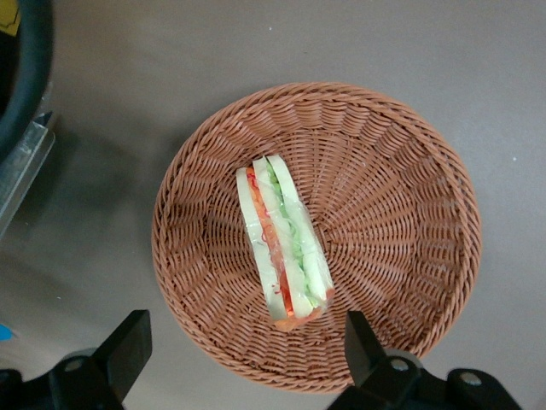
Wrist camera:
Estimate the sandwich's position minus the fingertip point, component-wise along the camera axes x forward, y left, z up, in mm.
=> (88, -20, 20)
